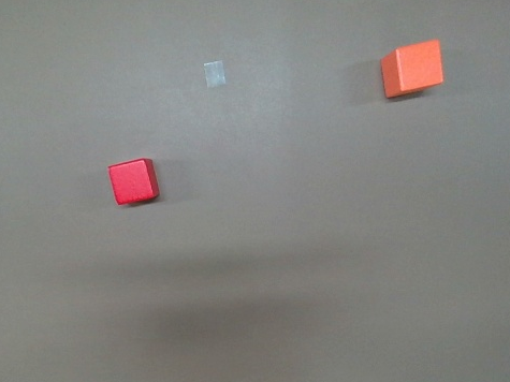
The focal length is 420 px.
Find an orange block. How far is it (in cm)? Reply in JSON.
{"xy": [412, 69], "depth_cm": 48.1}
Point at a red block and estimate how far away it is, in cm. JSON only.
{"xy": [133, 178], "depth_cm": 50.8}
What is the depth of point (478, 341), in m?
0.573
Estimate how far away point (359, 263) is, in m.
0.563
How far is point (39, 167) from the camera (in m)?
0.560
